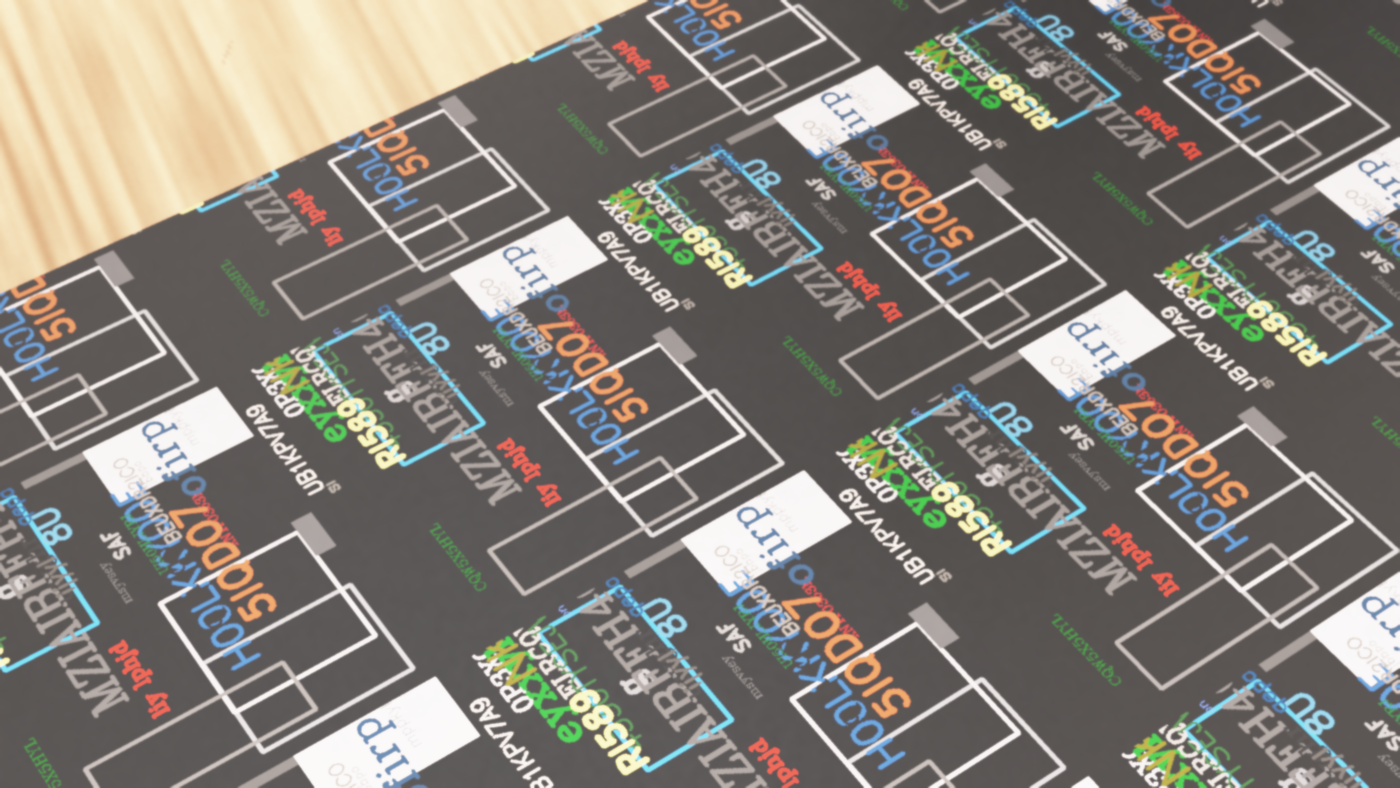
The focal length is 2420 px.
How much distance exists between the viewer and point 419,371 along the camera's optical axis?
31.8 centimetres

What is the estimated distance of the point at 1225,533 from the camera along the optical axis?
303 mm

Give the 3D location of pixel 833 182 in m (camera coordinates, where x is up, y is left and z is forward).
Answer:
(0.030, -0.019, 0.342)

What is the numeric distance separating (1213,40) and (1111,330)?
6.2 centimetres

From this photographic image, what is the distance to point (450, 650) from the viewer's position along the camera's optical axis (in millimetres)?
290

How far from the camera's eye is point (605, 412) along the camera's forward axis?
12.35 inches

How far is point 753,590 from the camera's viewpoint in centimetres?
29.6

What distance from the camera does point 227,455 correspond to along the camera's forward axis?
30.8 centimetres

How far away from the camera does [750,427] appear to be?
1.025 ft

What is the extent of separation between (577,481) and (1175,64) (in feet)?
0.384

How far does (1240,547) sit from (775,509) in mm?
58

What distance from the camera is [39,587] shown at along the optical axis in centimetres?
29.5

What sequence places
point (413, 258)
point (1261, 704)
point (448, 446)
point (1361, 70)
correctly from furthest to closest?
point (1361, 70) > point (413, 258) > point (448, 446) > point (1261, 704)

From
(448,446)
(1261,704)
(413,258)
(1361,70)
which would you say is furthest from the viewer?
(1361,70)

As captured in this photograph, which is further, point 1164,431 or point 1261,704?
point 1164,431

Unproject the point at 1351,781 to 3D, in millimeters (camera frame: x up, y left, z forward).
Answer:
(-45, -75, 280)

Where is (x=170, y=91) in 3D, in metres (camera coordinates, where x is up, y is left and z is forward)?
(0.047, 0.082, 0.372)

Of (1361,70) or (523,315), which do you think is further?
(1361,70)

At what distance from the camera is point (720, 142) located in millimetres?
346

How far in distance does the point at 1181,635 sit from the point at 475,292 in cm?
10.4

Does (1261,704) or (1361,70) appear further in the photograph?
(1361,70)

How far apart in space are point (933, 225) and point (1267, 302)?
0.047 m
